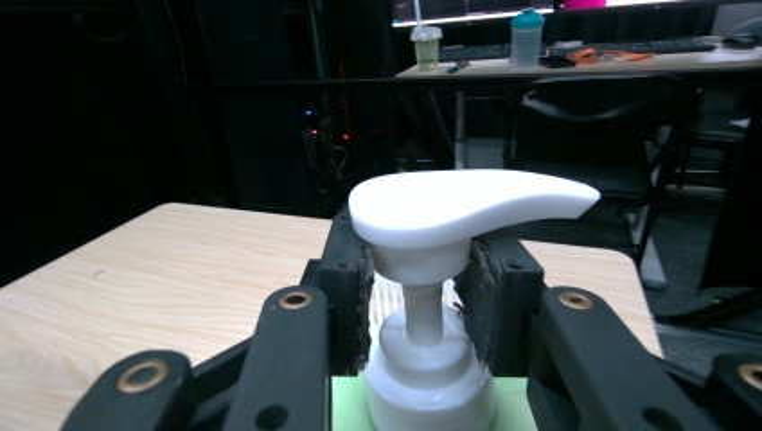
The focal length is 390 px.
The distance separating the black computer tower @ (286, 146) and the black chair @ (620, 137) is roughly 51 in.
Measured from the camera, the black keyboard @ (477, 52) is 57 in away.
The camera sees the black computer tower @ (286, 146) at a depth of 69 in.
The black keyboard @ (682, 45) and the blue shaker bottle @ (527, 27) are 18 in apart.
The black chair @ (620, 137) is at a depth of 51 in.
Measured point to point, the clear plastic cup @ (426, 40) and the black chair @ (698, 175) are 61 in apart.
